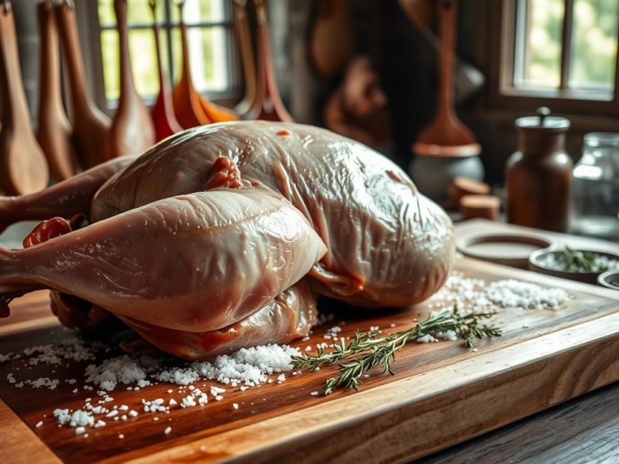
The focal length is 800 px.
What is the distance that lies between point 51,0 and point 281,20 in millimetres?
832

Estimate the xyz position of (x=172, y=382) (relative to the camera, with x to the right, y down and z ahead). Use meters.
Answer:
(-0.15, 0.17, 0.89)

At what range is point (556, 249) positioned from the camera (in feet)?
4.62

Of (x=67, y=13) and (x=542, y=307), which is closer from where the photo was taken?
(x=542, y=307)

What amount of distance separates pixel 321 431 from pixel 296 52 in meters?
1.81

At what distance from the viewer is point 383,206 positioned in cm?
107

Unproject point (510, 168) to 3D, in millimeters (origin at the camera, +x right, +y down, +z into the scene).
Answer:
(430, -136, 1732)

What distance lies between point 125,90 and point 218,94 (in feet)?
2.08

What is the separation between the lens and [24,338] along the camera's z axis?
105 centimetres

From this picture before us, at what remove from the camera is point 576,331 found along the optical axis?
3.30 feet

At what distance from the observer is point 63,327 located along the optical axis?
1095 millimetres

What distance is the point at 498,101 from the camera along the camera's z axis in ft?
7.83

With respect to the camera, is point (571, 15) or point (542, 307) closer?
point (542, 307)

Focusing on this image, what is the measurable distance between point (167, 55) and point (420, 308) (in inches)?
52.8

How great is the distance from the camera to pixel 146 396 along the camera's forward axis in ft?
2.79

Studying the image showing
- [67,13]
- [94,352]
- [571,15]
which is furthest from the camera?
[571,15]

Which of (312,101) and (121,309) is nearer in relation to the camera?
(121,309)

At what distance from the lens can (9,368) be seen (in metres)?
0.94

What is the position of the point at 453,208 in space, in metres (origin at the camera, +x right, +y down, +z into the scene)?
(0.37, -0.06, 2.07)

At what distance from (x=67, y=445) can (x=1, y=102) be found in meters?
1.09

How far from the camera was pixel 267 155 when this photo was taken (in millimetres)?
1016

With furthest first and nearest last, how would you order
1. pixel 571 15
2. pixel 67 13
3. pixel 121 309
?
pixel 571 15, pixel 67 13, pixel 121 309

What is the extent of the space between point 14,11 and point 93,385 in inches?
46.7
